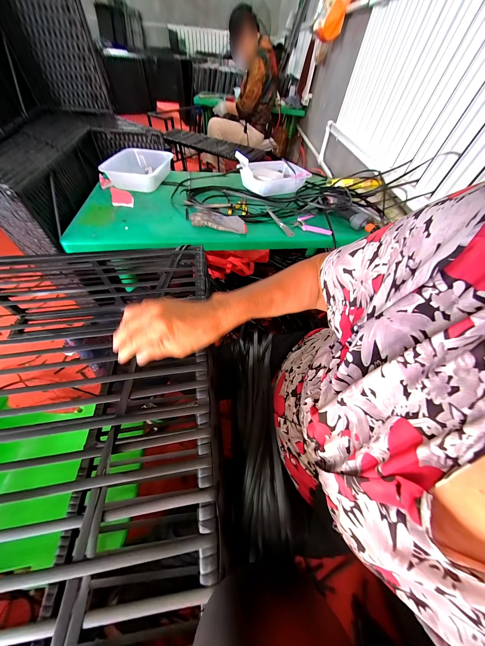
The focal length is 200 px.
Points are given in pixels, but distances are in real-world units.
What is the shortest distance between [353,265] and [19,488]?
72.8cm

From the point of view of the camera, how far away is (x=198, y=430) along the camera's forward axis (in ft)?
0.773

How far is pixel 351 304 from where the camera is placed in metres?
0.264

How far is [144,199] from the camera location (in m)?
0.787

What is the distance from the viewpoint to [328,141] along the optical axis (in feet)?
4.732

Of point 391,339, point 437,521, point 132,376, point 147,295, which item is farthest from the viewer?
point 147,295

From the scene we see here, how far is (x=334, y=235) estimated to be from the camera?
705mm

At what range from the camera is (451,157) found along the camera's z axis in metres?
0.634

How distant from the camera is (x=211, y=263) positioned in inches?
41.79

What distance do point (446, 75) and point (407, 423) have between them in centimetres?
118.1

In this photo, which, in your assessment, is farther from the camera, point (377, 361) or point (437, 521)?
point (377, 361)

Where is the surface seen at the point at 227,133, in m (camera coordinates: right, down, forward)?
(-0.124, -1.595, 1.718)

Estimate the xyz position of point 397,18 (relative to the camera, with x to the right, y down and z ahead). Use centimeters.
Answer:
(68.2, -134.1, 89.9)

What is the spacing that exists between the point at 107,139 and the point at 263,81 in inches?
54.85

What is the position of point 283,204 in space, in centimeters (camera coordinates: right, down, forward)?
(16.5, -47.1, 81.4)

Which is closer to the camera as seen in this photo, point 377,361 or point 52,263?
point 377,361

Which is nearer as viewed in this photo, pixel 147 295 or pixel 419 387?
pixel 419 387

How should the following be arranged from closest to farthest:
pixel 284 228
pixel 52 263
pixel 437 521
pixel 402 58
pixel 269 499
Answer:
pixel 437 521
pixel 269 499
pixel 52 263
pixel 284 228
pixel 402 58

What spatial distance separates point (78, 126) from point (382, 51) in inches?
60.18

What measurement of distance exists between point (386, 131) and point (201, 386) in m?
1.392

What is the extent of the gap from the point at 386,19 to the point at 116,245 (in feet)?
5.449

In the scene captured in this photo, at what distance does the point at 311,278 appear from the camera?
0.332m

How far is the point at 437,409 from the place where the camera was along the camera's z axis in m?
0.145
